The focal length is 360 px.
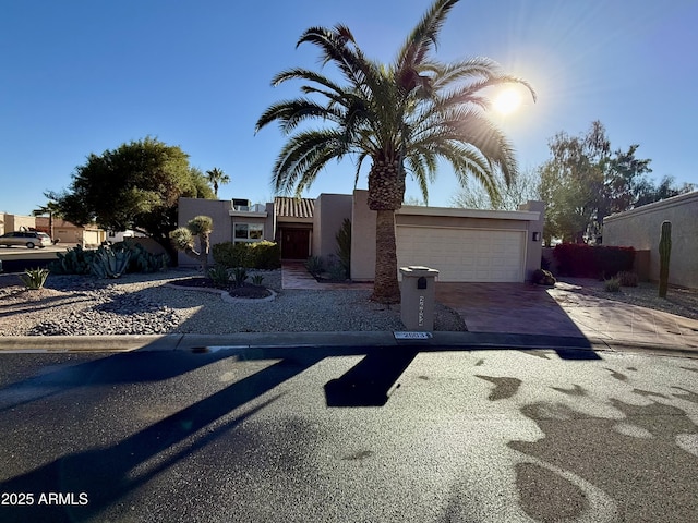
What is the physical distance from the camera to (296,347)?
20.9 feet

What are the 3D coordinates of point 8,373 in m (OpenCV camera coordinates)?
(-4.51, 1.48, 4.79)

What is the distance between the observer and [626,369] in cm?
580

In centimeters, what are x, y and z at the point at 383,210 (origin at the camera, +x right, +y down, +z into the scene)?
(90, -133, 952)

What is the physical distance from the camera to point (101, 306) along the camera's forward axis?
8.43 meters

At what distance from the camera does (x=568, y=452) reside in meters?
3.36

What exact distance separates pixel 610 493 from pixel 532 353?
3872 millimetres

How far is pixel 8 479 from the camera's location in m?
2.72

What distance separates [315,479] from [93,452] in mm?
1955

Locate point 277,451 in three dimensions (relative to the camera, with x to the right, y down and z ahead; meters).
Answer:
(-0.64, 1.70, 3.23)

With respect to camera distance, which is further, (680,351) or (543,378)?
(680,351)

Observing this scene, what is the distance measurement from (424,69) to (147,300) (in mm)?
9090

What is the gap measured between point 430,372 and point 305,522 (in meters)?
3.29

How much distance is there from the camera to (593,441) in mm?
3576

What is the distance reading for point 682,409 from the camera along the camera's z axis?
14.5ft

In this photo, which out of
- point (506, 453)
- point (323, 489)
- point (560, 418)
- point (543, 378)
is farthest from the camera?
point (543, 378)

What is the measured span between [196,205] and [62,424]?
56.3 feet

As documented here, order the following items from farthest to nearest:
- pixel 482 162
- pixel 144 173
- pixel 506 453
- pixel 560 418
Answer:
pixel 144 173 → pixel 482 162 → pixel 560 418 → pixel 506 453

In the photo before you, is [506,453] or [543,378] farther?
[543,378]

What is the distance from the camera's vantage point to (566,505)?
8.78ft

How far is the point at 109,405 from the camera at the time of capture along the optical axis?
395cm

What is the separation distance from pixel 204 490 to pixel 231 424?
3.20 ft
